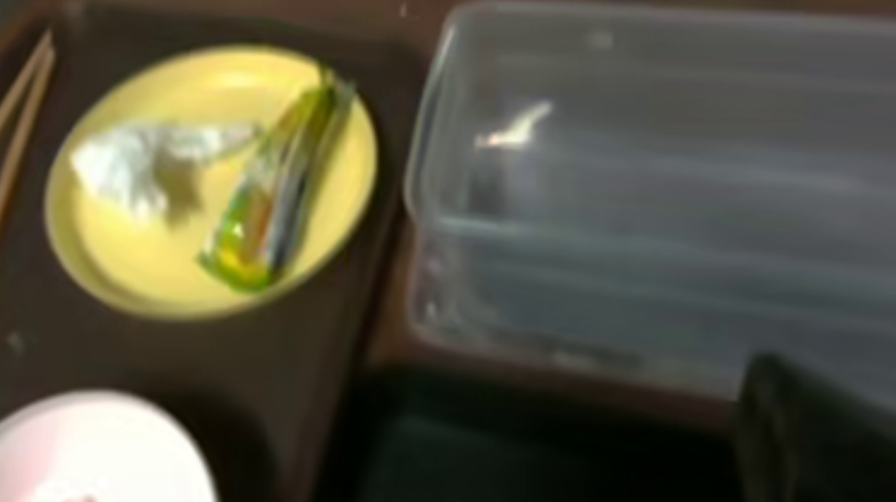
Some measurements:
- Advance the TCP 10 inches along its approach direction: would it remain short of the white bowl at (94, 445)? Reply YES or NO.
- NO
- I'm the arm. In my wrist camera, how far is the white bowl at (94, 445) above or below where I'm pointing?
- 7.2 inches down
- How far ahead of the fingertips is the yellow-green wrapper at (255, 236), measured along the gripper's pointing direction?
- about 10.7 inches
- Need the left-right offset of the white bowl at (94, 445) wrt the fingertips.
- 4.0 inches left
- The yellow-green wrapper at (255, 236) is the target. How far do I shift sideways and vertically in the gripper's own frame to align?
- 1.7 inches left; 5.5 inches down
